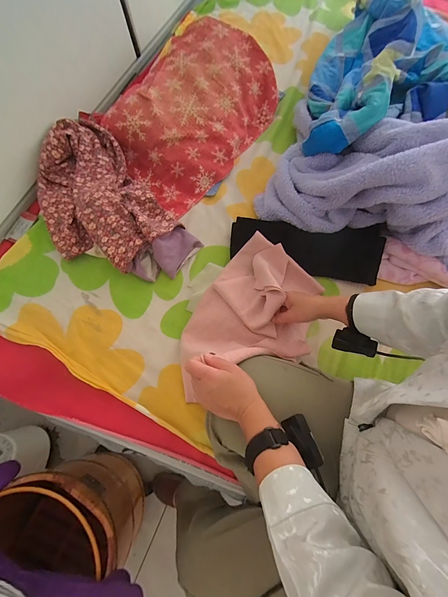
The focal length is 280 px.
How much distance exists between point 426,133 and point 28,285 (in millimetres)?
885

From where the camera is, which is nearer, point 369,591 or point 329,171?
point 369,591

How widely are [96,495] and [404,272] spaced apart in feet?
2.801

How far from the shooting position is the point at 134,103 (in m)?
0.717

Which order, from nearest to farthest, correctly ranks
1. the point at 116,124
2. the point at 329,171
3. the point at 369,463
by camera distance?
the point at 369,463 < the point at 329,171 < the point at 116,124

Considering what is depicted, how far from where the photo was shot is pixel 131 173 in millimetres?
748

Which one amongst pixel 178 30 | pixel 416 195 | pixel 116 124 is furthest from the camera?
pixel 178 30

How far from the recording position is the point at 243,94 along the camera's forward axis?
77.4 centimetres

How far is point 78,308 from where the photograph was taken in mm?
606

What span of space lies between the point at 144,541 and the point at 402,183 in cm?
125.9

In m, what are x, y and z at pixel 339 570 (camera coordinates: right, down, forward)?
(0.099, 0.233, 0.238)

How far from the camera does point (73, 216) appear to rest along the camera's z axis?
61.9 cm

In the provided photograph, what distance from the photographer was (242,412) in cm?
39.8

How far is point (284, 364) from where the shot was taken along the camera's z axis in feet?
1.592

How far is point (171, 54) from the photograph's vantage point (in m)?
0.784

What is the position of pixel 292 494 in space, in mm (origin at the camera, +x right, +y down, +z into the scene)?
(74, 211, 300)

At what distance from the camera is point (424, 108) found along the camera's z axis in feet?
2.068

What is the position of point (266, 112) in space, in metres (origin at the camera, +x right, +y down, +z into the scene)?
(0.124, -0.546, 0.816)

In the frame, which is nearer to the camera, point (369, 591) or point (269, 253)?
point (369, 591)

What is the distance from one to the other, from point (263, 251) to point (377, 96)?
38.7 centimetres

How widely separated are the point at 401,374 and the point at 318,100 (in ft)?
2.362

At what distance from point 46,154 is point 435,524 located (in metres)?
0.867

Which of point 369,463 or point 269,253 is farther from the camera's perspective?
point 269,253
